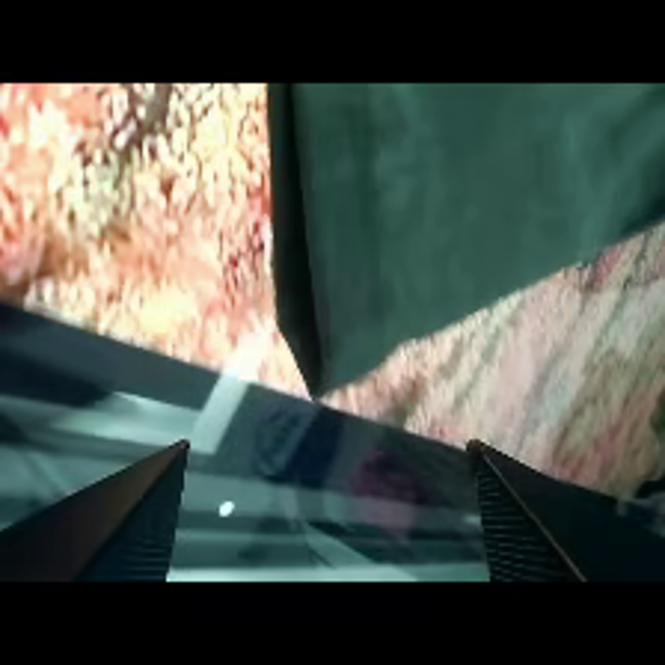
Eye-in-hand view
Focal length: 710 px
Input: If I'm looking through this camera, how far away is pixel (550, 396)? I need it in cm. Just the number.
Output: 36.0
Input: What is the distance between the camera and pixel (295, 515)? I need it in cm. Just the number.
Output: 24.0
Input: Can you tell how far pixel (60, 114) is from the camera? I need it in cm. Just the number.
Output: 13.4
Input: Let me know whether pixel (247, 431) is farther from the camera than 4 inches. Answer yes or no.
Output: Yes.
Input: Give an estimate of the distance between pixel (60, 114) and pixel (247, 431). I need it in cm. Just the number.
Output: 10.4
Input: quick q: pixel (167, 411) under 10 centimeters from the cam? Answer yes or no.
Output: No.
